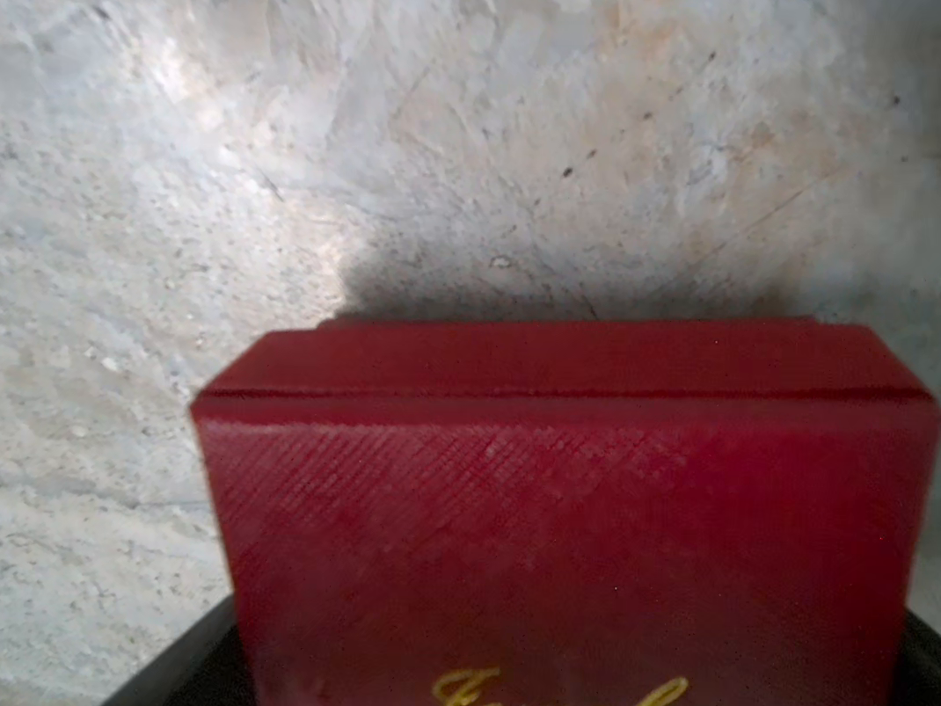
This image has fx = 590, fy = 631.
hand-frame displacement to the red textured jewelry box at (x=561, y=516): right 2 millimetres, up 34 millimetres and back 10 millimetres
